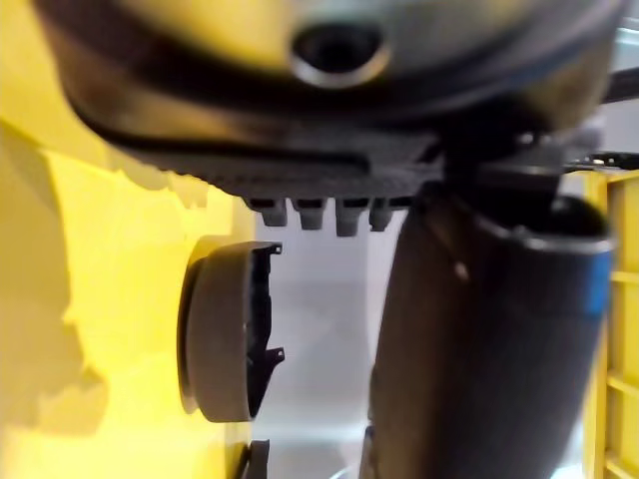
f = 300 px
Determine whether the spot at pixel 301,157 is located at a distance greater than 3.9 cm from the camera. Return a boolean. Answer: true
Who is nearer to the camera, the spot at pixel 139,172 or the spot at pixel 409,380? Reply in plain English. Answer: the spot at pixel 409,380
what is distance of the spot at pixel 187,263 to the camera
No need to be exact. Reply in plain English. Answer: I'd estimate 22 cm.
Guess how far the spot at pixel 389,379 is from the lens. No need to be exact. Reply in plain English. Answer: 7 cm.
